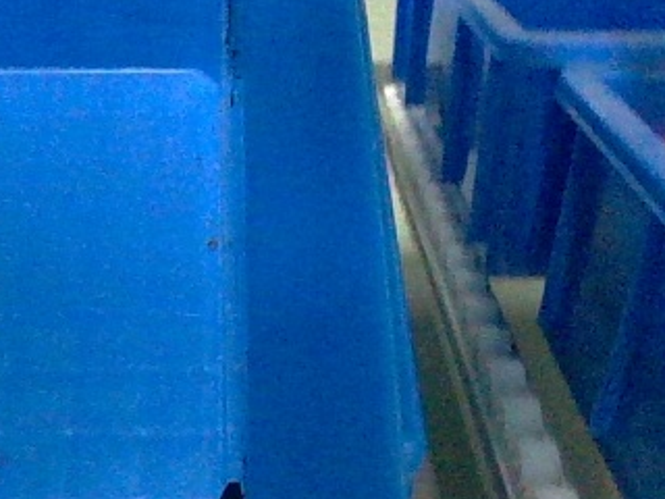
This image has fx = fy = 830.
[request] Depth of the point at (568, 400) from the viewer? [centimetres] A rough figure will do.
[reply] Approx. 54 cm
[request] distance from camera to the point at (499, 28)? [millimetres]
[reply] Approx. 546 mm
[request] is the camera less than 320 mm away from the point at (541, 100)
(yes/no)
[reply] No
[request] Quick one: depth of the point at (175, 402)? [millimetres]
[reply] Approx. 266 mm
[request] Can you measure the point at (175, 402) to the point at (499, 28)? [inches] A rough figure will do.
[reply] Approx. 15 in
